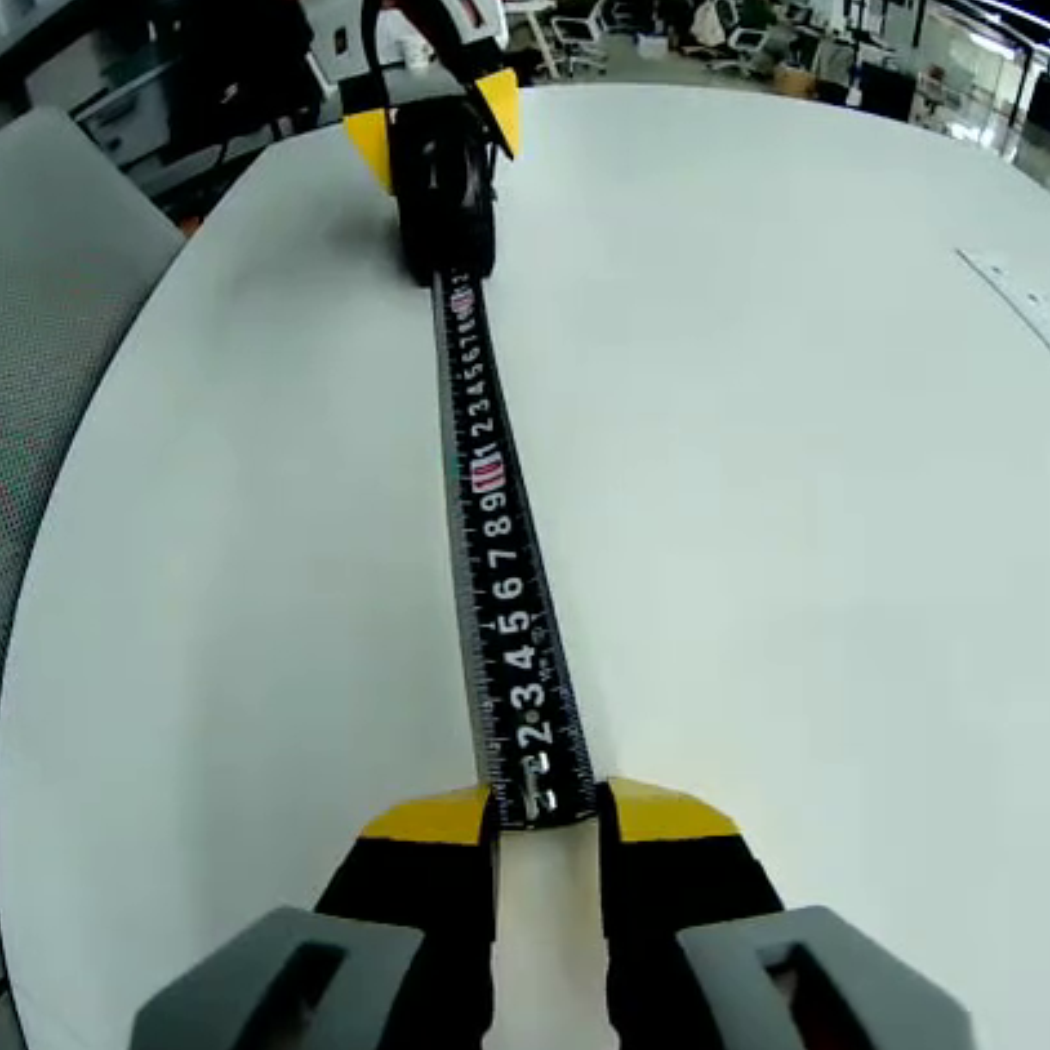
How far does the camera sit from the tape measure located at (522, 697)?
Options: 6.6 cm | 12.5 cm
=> 12.5 cm
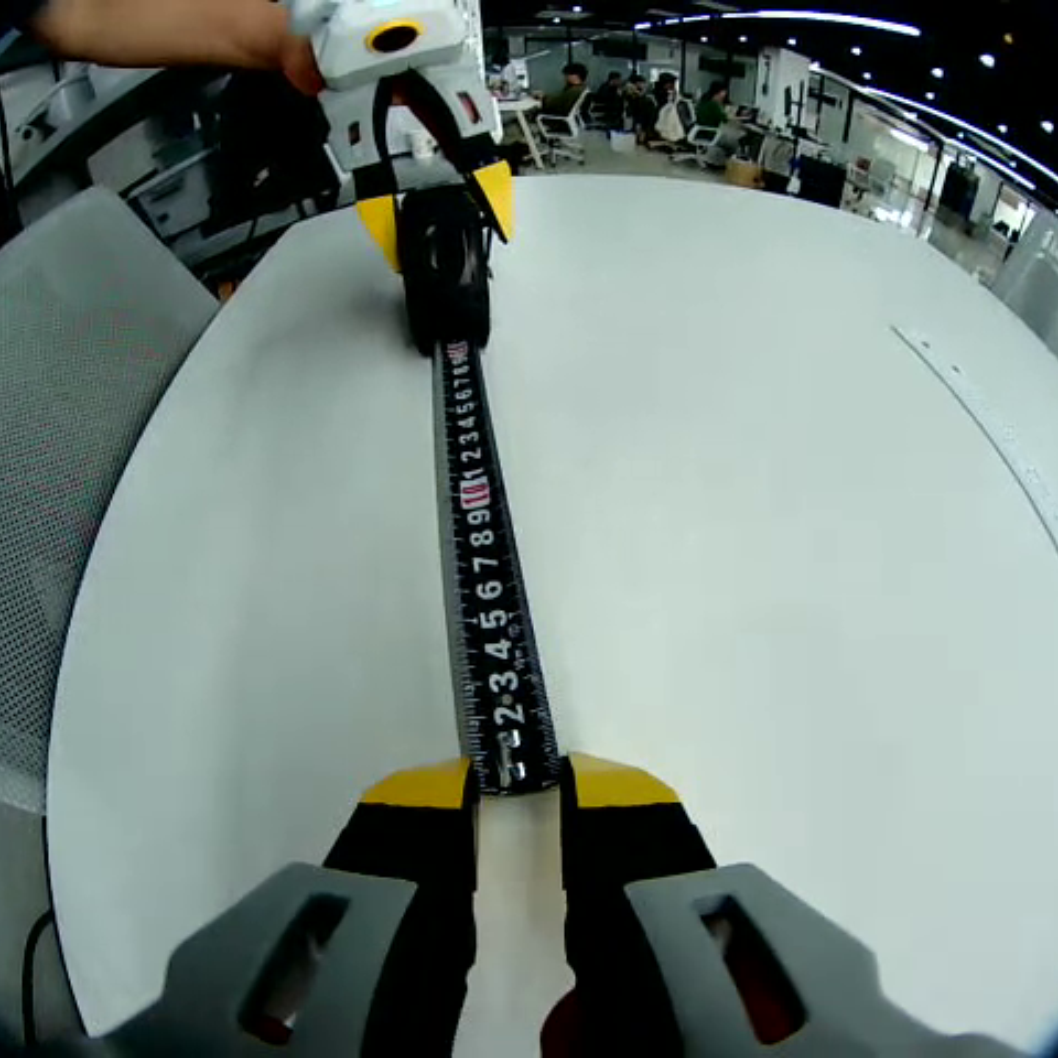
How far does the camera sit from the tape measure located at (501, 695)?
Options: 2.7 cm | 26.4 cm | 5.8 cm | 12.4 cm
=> 12.4 cm
